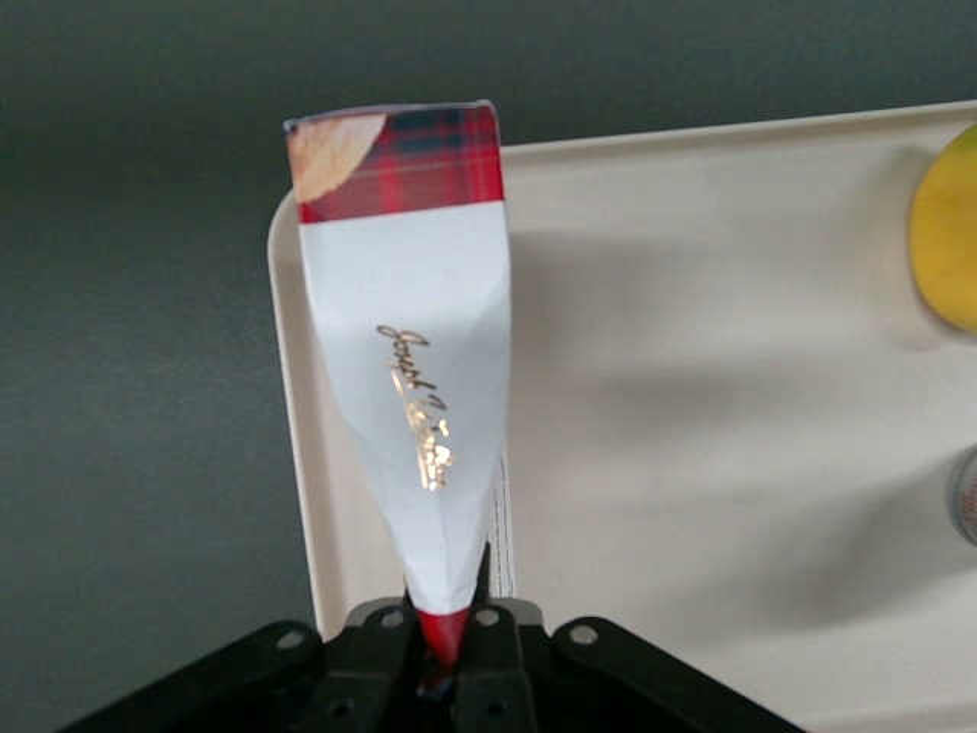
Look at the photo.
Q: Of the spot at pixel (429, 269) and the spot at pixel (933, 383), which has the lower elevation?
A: the spot at pixel (933, 383)
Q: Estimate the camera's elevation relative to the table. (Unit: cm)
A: 25.0 centimetres
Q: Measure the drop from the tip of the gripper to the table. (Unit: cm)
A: 8.9 centimetres
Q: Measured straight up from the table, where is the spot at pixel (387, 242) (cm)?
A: 14.6 centimetres
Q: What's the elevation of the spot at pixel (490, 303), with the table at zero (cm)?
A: 14.2 centimetres
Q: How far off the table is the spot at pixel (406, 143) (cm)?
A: 14.8 centimetres
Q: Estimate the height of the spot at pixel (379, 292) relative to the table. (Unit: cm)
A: 14.6 centimetres
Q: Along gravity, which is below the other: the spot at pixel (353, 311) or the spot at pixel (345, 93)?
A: the spot at pixel (345, 93)
